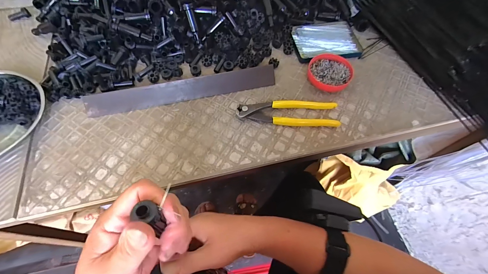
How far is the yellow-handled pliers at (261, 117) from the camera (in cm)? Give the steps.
Edges: (238, 105), (336, 107)
True span parallel to the image plane ~ 16.1 cm
Apparent span = sqrt((336 - 238)**2 + (107 - 105)**2) = 98 px
Focal length ~ 240 px
Distance from the camera = focal length * true span / apparent span = 240 * 16.1 / 98 = 39.4 cm
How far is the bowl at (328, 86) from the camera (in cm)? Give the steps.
Edges: (307, 73), (354, 73)
True span parallel to the image plane ~ 8.5 cm
Apparent span = 354 - 307 = 47 px
Distance from the camera = focal length * true span / apparent span = 240 * 8.5 / 47 = 43.4 cm
